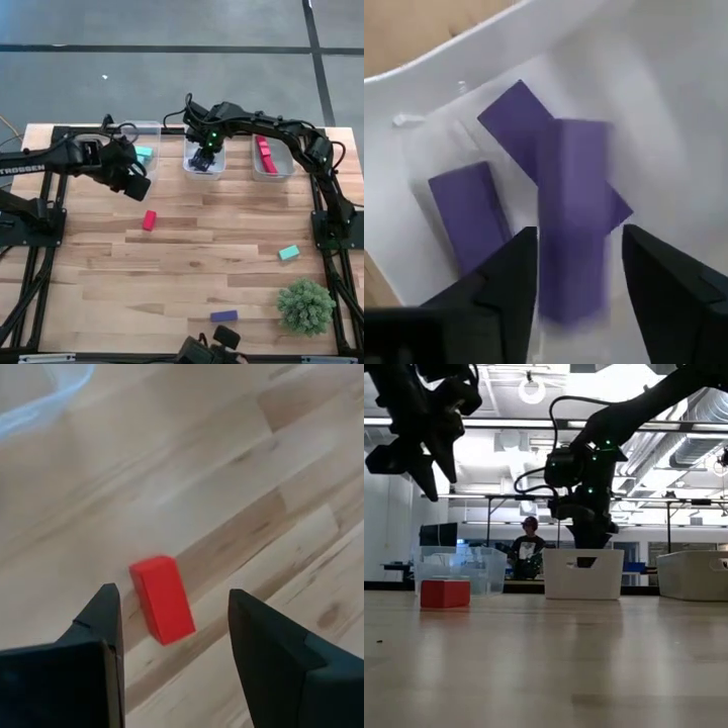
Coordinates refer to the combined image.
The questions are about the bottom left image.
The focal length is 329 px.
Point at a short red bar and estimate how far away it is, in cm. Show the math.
Pixel: (162, 599)
Edges: (150, 558), (176, 641)
Size in pixels = sqrt((176 - 150)^2 + (641 - 558)^2) = 87 px
Physical size ≈ 6.6 cm
Depth = focal length * physical size / size in pixels = 329 * 6.6 / 87 = 25.0 cm
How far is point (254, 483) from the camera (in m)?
0.301
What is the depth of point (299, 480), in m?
0.322
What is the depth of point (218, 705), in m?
0.302
